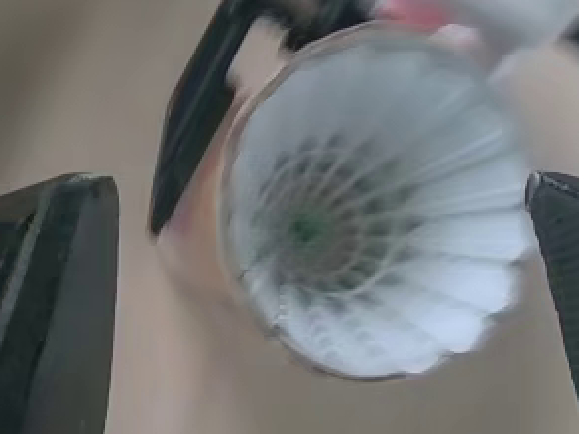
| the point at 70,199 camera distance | 0.082 m |
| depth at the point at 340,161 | 0.179 m |
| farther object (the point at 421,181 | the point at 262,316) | the point at 421,181 |
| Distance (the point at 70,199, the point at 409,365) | 0.097 m |
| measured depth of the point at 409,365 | 0.160 m |
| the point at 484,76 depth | 0.165 m |
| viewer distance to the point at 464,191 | 0.180 m |
